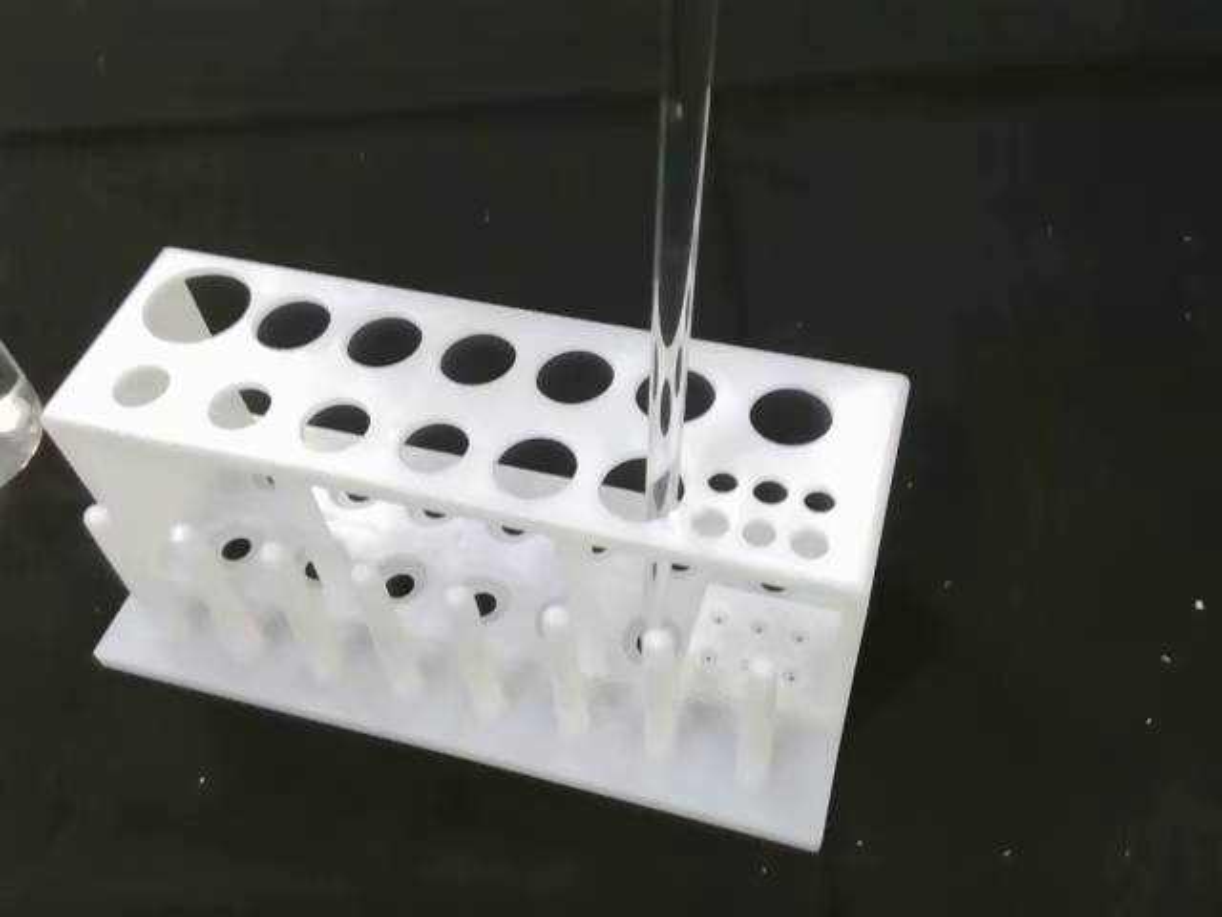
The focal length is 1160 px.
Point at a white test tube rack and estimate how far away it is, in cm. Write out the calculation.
Pixel: (480, 518)
Edges: (69, 463), (865, 614)
Size in the image = √((865 − 69)² + (614 − 463)²) = 810 px
True size ≈ 22.7 cm
Distance from the camera = focal length × true size ÷ size in the image = 1160 × 22.7 ÷ 810 = 32.5 cm
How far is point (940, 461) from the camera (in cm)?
40.5
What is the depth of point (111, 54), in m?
0.583
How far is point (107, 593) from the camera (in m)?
0.391
